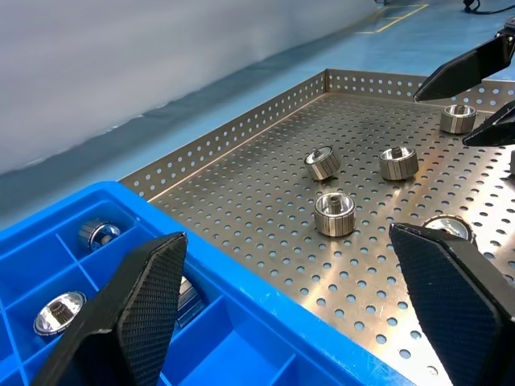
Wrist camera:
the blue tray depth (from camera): 17.0 cm
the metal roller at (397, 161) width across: 3.7 cm
